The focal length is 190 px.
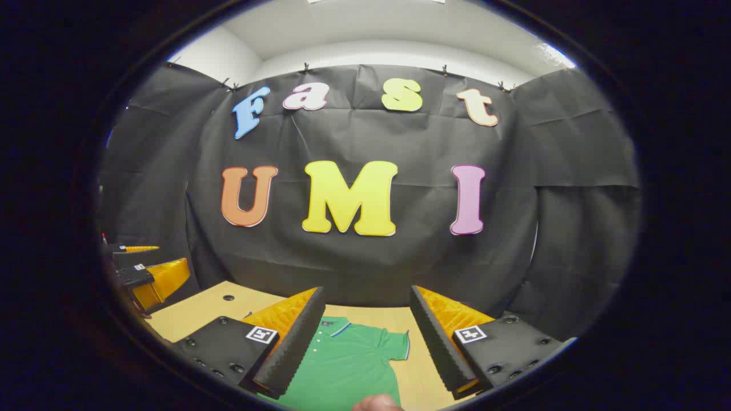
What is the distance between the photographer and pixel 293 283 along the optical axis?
37.0 centimetres

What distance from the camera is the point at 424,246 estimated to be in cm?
36.0

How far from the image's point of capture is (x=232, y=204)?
0.371 metres

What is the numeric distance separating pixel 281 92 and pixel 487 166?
568mm

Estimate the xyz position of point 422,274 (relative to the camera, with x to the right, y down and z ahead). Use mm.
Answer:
(121, 160, 364)

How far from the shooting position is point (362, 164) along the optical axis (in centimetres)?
36.1

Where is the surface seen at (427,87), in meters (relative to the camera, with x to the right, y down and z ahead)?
(0.153, -0.354, 0.345)

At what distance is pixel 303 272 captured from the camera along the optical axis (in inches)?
14.45

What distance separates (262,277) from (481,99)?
0.759 meters

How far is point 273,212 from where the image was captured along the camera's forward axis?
36.6cm

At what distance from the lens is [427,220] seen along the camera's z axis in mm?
358

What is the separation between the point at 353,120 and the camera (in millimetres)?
363

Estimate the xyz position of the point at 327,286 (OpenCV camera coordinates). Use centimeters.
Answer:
(-8.8, 19.4, 36.9)

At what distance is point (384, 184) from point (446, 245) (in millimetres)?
197

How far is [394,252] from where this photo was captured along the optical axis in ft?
1.188

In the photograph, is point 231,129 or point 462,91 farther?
point 231,129

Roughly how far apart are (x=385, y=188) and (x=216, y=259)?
525 millimetres

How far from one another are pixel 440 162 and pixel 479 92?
286mm

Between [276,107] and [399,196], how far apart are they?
0.411 m
